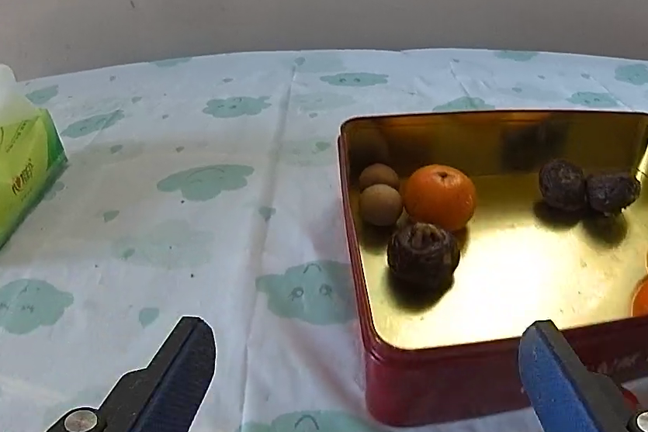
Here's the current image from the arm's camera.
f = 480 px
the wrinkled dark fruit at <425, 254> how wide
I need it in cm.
3.7 cm
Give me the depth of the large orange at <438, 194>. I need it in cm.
26.6 cm
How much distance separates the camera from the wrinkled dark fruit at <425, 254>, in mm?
235 mm
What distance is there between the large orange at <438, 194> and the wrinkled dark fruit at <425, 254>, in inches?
1.7 in
